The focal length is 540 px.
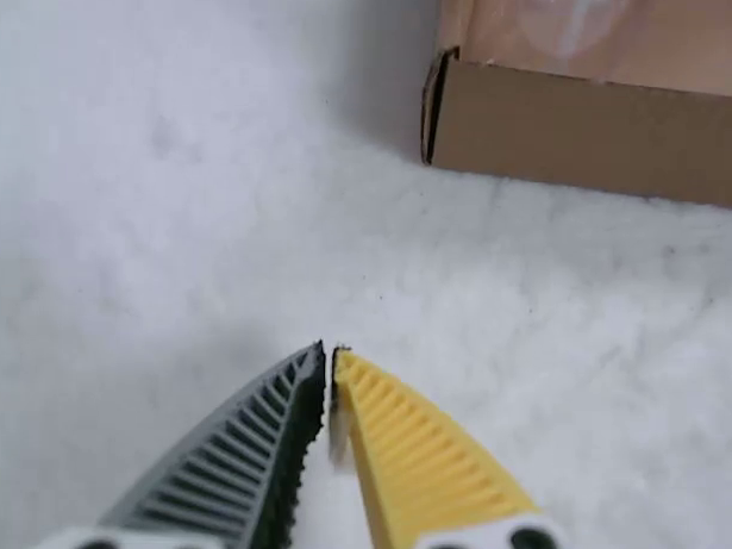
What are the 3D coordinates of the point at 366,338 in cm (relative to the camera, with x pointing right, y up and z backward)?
(0.0, -2.0, -16.3)

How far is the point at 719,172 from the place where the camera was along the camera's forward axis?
0.530 feet

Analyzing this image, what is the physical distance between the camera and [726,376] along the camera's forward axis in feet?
0.511

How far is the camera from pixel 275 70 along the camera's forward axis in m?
0.206

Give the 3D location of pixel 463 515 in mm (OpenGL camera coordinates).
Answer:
(15, -37, -82)

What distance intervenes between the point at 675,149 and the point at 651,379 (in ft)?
0.217

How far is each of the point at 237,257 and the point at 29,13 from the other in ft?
0.488

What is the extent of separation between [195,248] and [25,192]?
6.6 cm

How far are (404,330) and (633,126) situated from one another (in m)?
0.086

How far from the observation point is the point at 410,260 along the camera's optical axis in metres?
0.173

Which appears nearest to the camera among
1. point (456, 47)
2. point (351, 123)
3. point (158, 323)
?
point (456, 47)

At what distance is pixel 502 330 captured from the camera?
163mm

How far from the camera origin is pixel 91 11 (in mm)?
221

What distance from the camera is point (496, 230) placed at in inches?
6.96

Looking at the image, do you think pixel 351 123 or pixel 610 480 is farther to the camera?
pixel 351 123

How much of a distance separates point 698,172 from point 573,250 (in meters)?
0.042

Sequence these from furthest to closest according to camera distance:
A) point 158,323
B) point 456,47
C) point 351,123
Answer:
1. point 351,123
2. point 158,323
3. point 456,47

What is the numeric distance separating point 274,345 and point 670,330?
0.119m

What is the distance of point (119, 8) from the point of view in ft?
0.725

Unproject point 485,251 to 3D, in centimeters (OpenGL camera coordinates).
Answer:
(3.8, 0.7, -17.4)

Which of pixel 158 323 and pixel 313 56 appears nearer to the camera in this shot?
pixel 158 323

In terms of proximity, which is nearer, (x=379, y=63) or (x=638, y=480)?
(x=638, y=480)

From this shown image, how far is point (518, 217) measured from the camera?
0.178 meters
